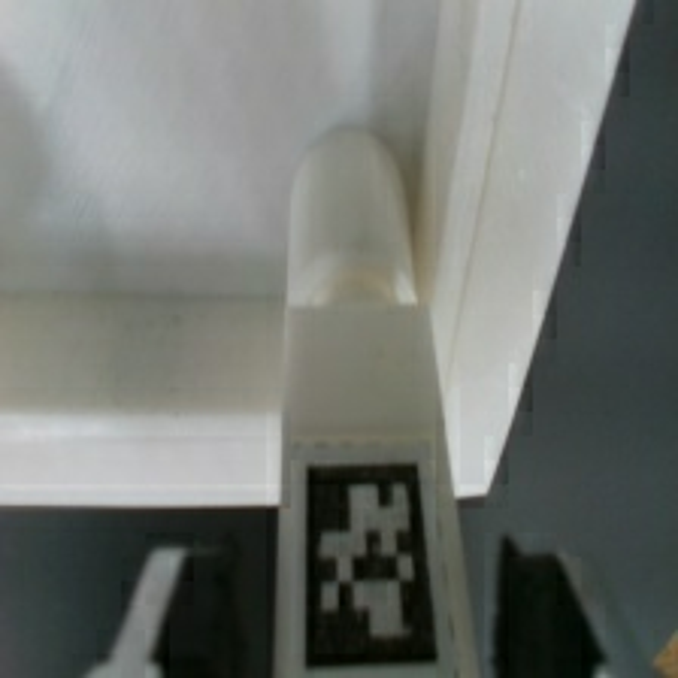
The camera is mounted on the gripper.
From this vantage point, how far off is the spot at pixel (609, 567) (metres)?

0.244 m

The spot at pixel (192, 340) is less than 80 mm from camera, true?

no

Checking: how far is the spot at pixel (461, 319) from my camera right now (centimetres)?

11.9 cm

